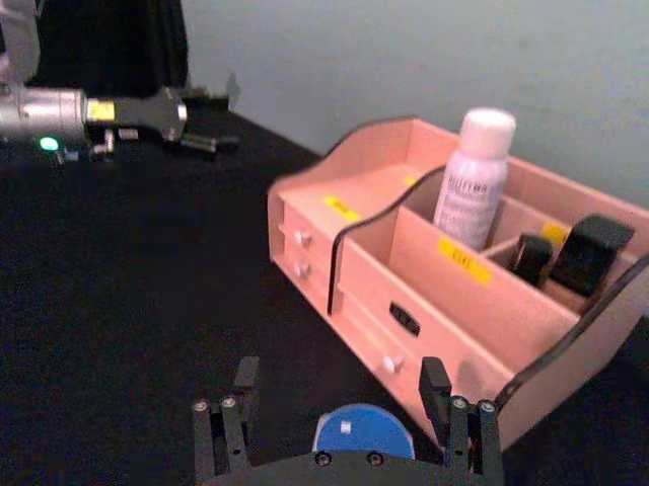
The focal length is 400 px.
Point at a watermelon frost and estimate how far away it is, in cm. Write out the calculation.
Position in the image: (362, 433)
Edge pixels: (316, 426), (409, 432)
Apparent span = √((409 - 316)² + (432 - 426)²) = 93 px
True span ≈ 5.3 cm
Distance = focal length · true span / apparent span = 400 · 5.3 / 93 = 22.8 cm
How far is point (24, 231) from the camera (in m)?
0.470
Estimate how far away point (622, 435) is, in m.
0.285
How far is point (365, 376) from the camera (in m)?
0.324
